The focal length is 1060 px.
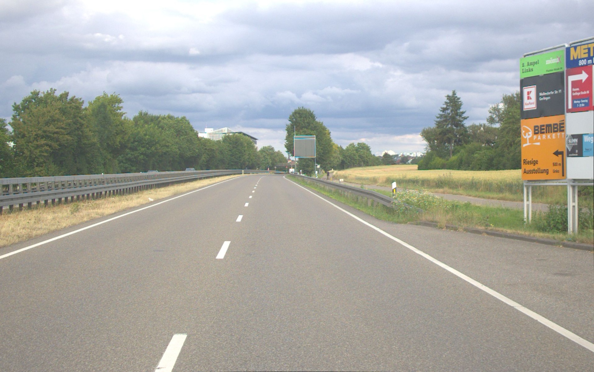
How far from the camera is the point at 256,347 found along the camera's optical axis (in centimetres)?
915

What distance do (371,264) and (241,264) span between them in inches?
81.6

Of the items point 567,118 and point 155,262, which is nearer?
point 155,262

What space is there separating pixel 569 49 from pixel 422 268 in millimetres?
8051

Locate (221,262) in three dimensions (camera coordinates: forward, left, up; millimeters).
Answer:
(17135, 1192, -1283)

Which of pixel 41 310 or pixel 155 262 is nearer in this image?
pixel 41 310

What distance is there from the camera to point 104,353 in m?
8.77

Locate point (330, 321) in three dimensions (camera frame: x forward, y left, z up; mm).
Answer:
(10704, -355, -1398)

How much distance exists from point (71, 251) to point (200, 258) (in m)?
2.54

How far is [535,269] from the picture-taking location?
15938mm

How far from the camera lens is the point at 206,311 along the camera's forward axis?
11.4 m

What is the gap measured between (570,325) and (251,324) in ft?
10.4

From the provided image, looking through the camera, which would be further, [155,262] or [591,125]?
[591,125]

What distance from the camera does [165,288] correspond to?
13.4 meters

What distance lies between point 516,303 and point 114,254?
8.41 meters

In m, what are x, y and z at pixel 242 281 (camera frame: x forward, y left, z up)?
(14.50, 0.72, -1.34)

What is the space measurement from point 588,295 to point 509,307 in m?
1.68

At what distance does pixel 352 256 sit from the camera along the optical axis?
18.3m

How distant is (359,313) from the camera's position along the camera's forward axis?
11.2 m

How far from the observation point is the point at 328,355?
8763mm

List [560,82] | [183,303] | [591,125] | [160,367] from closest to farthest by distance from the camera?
[160,367] → [183,303] → [591,125] → [560,82]

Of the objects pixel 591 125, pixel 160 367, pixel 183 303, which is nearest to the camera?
pixel 160 367

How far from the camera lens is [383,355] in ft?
28.8
